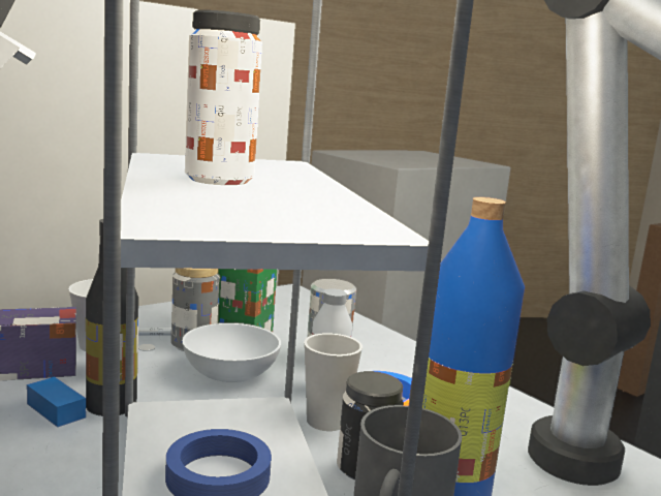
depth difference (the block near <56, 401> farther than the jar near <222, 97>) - 0.22 metres.
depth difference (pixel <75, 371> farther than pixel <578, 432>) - 0.14 metres.
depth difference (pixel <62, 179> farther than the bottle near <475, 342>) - 0.51 metres.
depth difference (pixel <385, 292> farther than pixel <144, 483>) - 1.64 metres.
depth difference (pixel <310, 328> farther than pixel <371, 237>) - 0.55 metres.
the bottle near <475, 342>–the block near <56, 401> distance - 0.48 metres.
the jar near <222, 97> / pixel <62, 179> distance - 0.68 metres.
